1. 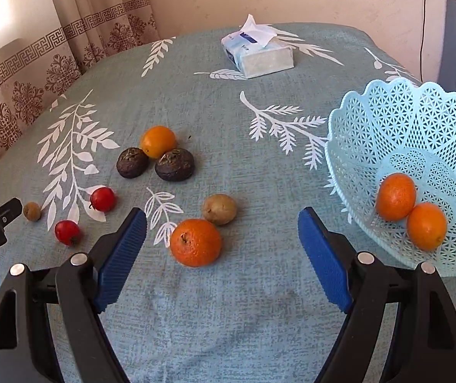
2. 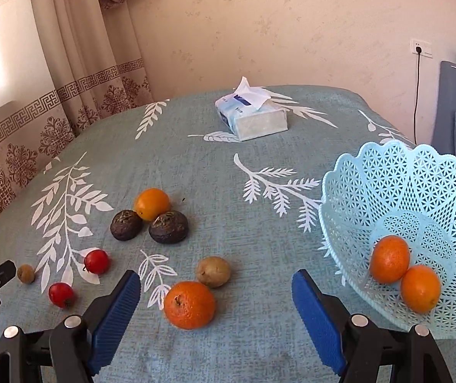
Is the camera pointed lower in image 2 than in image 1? no
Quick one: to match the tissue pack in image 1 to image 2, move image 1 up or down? down
